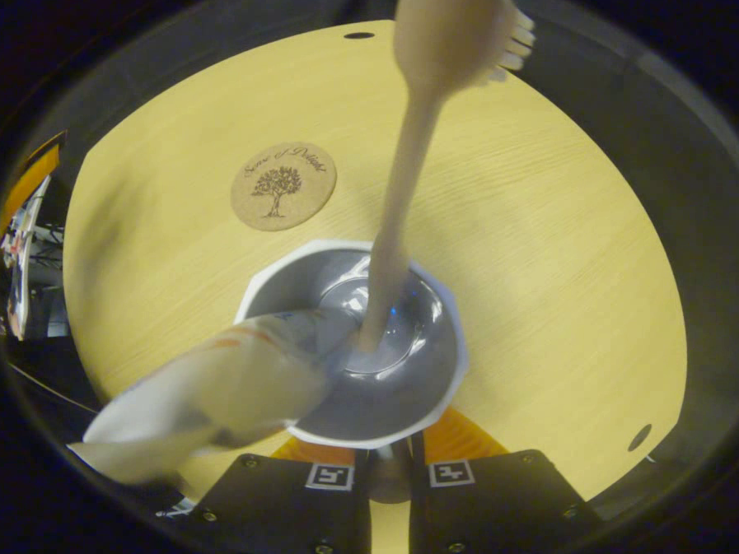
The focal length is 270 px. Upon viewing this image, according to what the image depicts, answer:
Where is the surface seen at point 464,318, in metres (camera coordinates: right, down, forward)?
(0.067, 0.034, 0.177)

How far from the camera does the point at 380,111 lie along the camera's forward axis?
0.665ft

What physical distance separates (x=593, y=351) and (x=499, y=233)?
0.156 metres

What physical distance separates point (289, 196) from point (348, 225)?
55 mm

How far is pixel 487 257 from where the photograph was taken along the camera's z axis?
182mm

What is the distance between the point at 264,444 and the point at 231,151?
297 mm

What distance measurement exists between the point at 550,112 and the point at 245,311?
1.251 feet

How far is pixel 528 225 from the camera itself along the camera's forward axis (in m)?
0.185

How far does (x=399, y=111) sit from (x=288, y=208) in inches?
5.84

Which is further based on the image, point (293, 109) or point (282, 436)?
point (293, 109)

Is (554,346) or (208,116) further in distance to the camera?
(208,116)

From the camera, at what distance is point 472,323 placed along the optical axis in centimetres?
17.6

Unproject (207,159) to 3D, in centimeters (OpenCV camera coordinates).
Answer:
(-16.3, -13.3, 20.1)

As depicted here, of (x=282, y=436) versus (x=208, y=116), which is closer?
(x=282, y=436)

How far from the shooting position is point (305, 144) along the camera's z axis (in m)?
0.197

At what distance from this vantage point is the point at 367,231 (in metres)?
0.187

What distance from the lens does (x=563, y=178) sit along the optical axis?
0.626ft

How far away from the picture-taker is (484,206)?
0.187 meters

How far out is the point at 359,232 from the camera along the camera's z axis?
0.187m

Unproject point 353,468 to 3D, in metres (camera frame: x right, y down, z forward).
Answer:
(-0.007, 0.070, 0.064)

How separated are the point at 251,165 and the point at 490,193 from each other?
203mm
